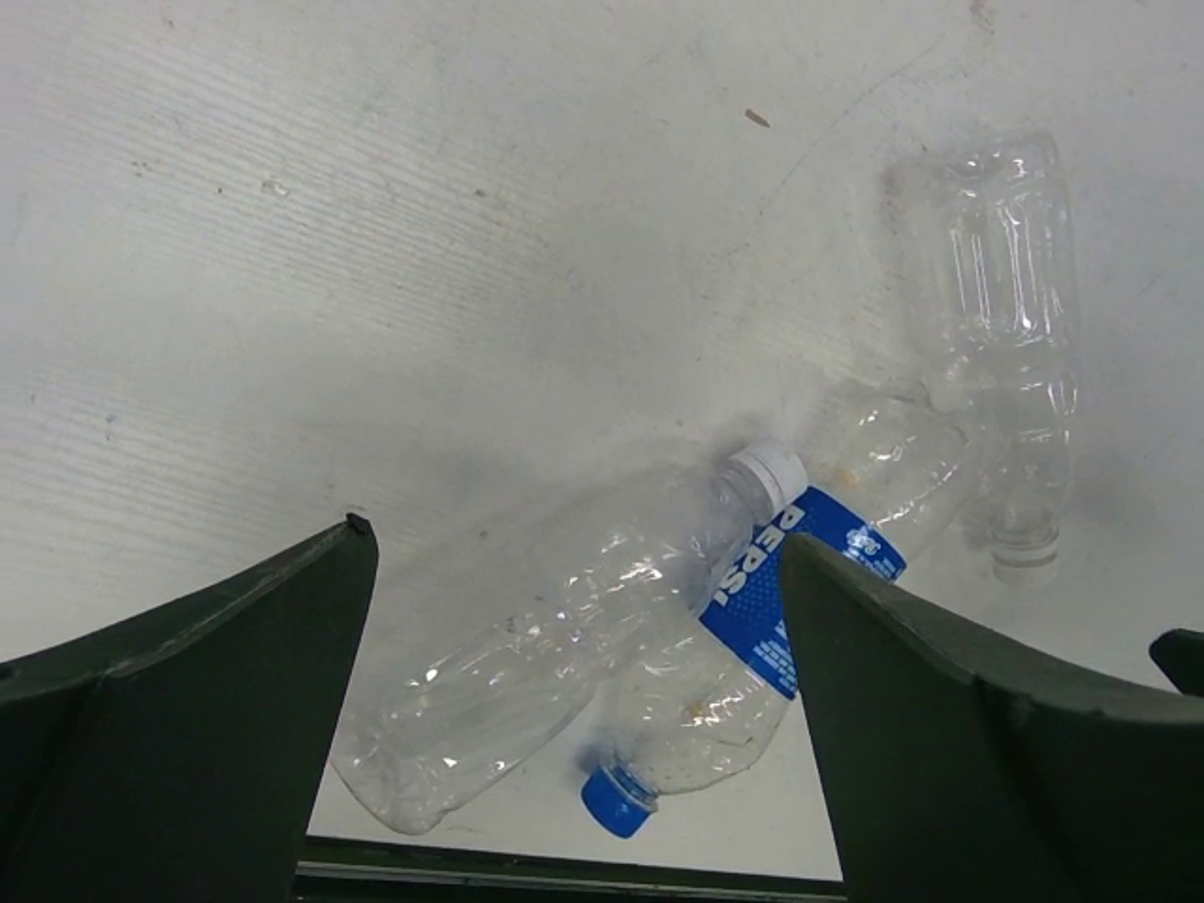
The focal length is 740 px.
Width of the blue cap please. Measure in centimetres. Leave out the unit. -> 2.8
